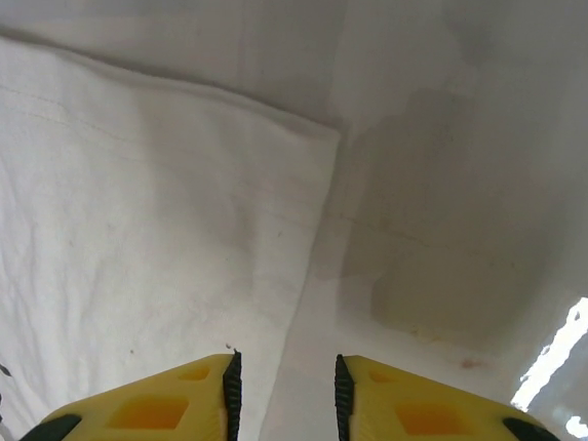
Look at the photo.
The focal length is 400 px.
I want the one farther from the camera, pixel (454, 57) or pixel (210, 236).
Pixel (210, 236) lies farther out.
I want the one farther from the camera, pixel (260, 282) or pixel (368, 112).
Pixel (260, 282) lies farther out.
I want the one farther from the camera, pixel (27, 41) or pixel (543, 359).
Pixel (27, 41) lies farther out.
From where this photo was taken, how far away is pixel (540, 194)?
Looks like 7.0 centimetres.
